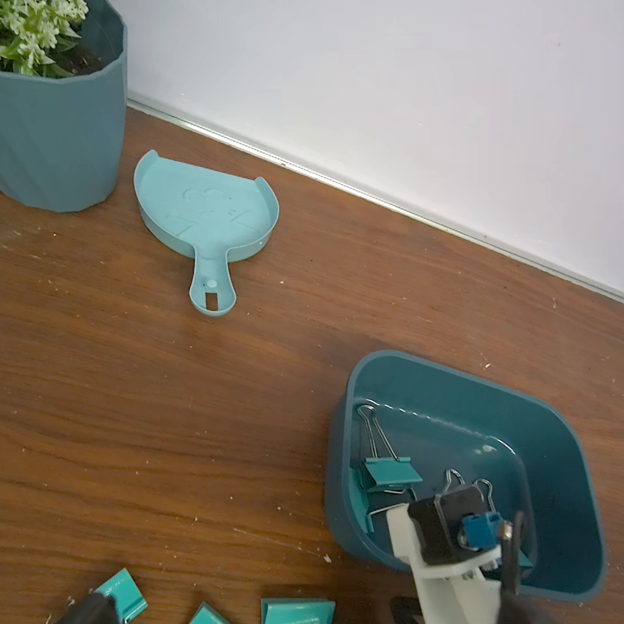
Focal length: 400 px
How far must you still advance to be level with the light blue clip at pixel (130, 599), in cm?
10.1 centimeters

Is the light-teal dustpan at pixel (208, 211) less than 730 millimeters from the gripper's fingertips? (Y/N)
Y

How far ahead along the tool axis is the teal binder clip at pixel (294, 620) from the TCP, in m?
0.114 meters

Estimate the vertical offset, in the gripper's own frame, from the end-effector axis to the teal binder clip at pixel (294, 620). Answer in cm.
down by 18.6 centimeters

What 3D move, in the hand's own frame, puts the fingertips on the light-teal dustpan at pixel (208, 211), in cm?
left by 9.6 centimeters, up by 4.1 centimeters, forward by 37.4 centimeters

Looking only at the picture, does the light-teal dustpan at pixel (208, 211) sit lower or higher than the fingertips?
higher

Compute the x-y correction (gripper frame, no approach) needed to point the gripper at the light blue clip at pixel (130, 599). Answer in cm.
left by 10.8 centimeters, down by 14.5 centimeters

